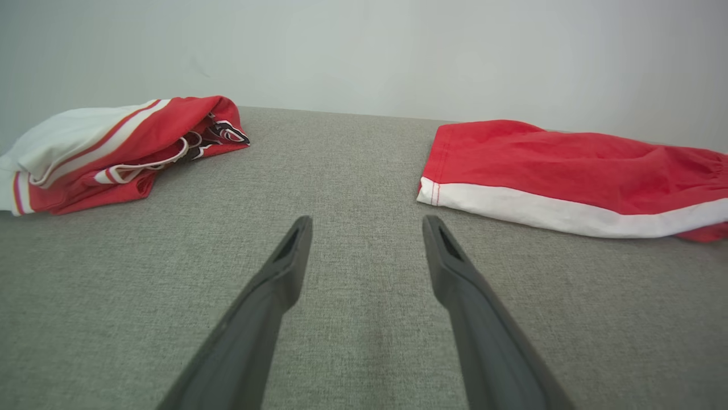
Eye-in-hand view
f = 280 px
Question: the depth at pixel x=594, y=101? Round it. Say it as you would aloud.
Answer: fifty-nine centimetres

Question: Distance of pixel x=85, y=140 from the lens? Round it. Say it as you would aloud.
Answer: eighteen centimetres

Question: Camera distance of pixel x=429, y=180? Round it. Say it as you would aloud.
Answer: twenty-four centimetres

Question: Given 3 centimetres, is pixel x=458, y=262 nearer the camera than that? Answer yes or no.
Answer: no

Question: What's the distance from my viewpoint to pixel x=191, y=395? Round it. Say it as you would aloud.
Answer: five centimetres

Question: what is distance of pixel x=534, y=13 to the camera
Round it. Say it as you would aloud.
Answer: forty-nine centimetres

